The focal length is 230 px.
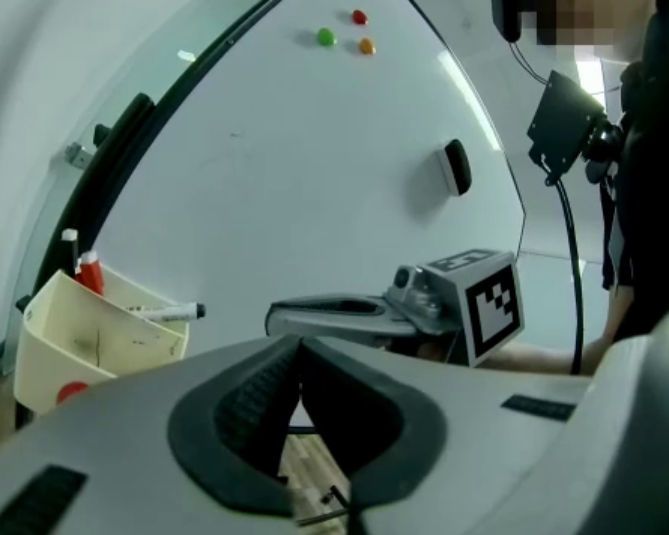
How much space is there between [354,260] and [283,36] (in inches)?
11.94

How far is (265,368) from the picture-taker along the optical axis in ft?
0.27

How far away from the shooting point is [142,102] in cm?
12.2

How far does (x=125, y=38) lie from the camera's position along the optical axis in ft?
0.91

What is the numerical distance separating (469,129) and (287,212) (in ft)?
1.54

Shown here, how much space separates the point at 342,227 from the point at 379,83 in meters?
0.22

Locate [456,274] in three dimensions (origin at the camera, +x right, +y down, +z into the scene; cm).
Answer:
(8.8, 0.7, 16.1)

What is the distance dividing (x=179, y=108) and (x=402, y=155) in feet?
1.00

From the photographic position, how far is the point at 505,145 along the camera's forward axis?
56.3 cm

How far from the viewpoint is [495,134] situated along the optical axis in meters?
0.51

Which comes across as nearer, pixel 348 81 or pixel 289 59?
pixel 289 59

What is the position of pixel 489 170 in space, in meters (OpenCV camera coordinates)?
(0.410, -0.231, 0.507)

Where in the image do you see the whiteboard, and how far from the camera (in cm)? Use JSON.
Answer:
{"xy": [317, 170], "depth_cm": 25.0}

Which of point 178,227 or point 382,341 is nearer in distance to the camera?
point 382,341

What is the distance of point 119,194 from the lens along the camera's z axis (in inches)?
5.64

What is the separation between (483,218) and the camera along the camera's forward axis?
0.53 m

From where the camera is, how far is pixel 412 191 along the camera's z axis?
348 mm

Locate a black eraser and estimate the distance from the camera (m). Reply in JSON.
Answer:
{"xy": [456, 164], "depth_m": 0.367}
